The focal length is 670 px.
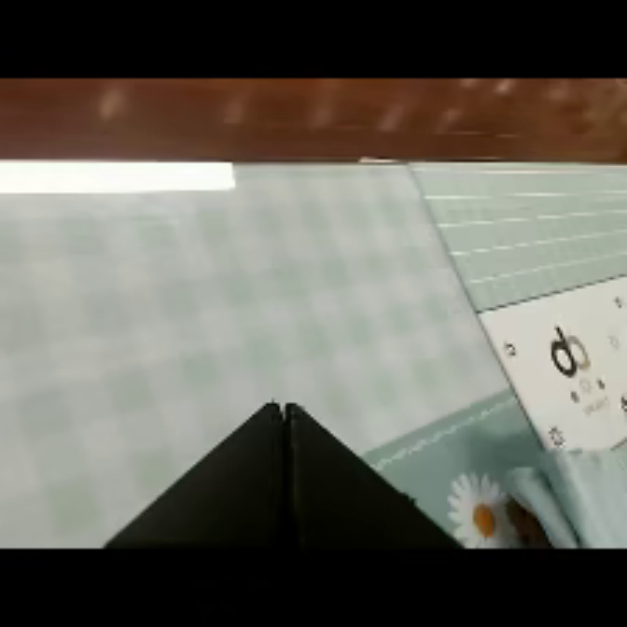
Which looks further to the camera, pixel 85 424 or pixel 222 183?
pixel 222 183

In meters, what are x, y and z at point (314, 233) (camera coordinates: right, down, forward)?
(0.026, -0.106, 0.786)

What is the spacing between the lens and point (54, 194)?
60.4 centimetres

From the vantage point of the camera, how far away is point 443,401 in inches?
31.76

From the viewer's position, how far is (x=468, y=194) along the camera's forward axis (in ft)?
3.334

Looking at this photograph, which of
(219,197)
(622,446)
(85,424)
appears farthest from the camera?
(622,446)

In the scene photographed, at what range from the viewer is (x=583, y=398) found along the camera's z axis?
0.982m

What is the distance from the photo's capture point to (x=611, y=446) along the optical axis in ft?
3.209

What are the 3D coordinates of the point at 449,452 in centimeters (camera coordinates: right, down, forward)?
(18.1, 14.8, 77.6)

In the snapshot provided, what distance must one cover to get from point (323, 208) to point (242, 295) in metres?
0.189

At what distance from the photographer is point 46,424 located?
20.82 inches

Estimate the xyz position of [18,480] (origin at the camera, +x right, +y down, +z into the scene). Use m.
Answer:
(-0.205, 0.116, 0.502)

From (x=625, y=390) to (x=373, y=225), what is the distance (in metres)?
0.522

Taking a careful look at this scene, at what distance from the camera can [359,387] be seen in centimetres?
73.6

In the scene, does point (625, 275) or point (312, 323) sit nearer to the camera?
point (312, 323)

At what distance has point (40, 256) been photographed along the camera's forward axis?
576mm

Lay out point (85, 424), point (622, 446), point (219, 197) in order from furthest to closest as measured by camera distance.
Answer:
point (622, 446), point (219, 197), point (85, 424)

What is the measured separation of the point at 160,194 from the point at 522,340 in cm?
55.1

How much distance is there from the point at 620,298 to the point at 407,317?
0.553m

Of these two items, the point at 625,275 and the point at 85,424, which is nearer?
the point at 85,424

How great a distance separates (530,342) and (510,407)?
12.6 cm

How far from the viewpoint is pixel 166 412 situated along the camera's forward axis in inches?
23.31

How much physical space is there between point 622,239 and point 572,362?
407 millimetres
